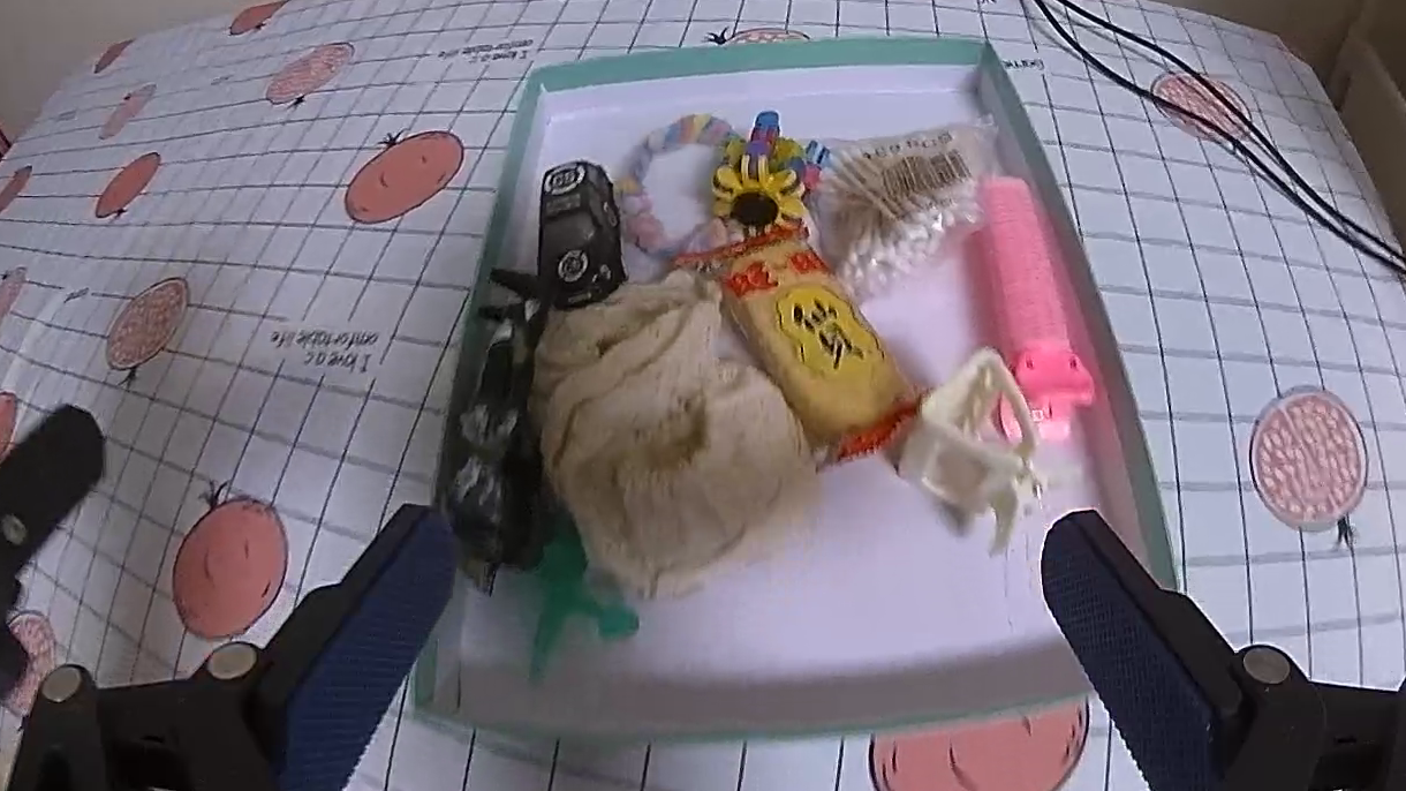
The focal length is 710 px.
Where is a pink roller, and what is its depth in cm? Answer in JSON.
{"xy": [1014, 242], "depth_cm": 25.3}
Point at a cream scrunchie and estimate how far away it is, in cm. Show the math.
Pixel: (674, 450)
Edge pixels: (552, 487), (764, 375)
Apparent span = √((764 - 552)² + (487 - 375)²) = 240 px
True span ≈ 7.5 cm
Distance from the camera = focal length · true span / apparent span = 710 · 7.5 / 240 = 22.2 cm
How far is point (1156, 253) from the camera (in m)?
0.278
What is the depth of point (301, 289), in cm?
30.1
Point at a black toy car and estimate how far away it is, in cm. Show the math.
Pixel: (579, 221)
Edge pixels: (540, 238), (619, 231)
Apparent span = √((619 - 540)² + (238 - 231)²) = 79 px
True span ≈ 3.1 cm
Distance from the camera = focal length · true span / apparent span = 710 · 3.1 / 79 = 27.9 cm
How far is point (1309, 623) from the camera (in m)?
0.179
